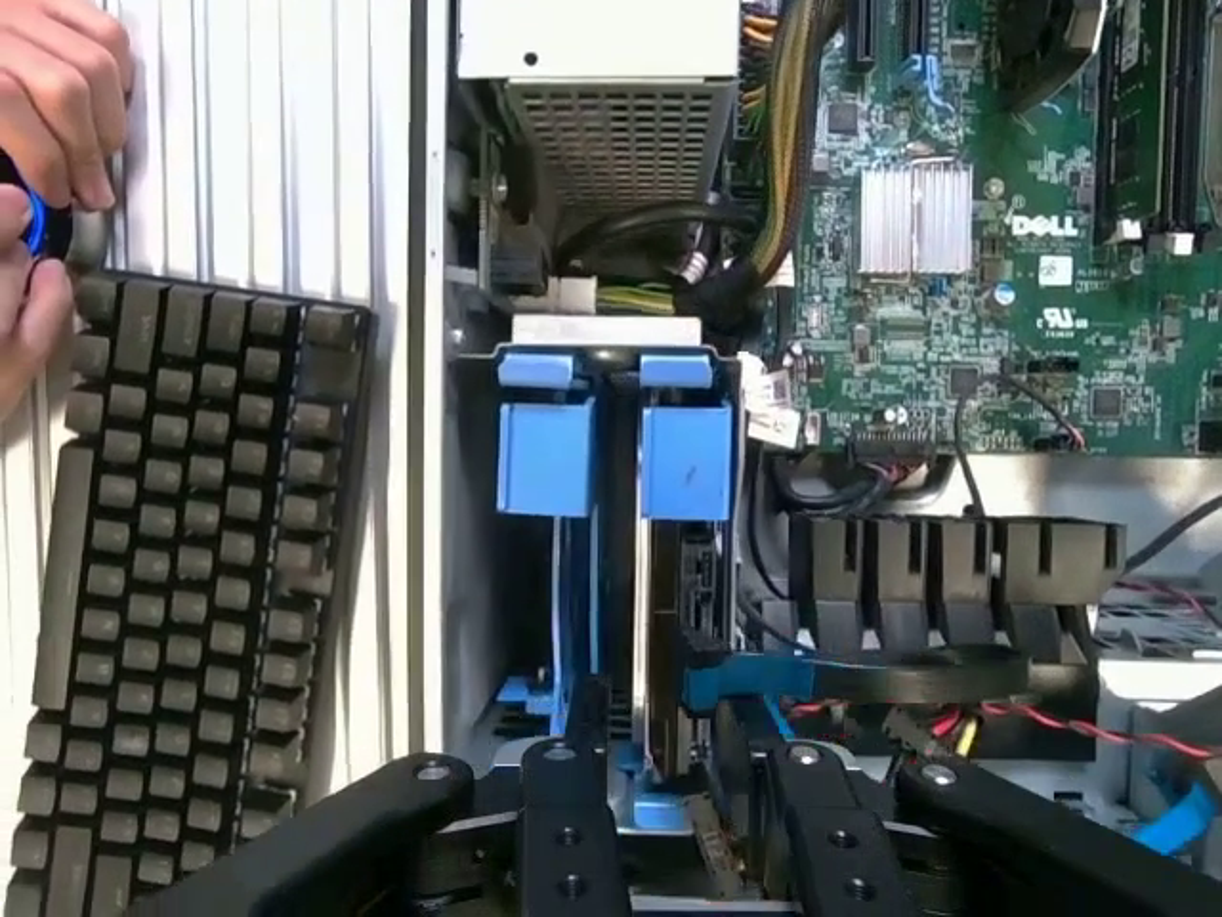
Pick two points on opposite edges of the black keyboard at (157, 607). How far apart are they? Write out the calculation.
True span: about 12.1 cm
Edge pixels: (44, 594), (323, 626)
Span in the image = sqrt((323 - 44)^2 + (626 - 594)^2) = 281 px
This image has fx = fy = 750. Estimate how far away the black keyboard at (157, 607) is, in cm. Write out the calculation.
Depth = focal length * true span / span in the image = 750 * 12.1 / 281 = 32.3 cm
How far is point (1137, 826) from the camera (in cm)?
22.3
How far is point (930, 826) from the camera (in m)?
0.096
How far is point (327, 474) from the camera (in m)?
0.312
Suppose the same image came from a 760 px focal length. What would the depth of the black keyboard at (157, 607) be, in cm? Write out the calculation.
Depth = focal length * true span / span in the image = 760 * 12.1 / 281 = 32.7 cm
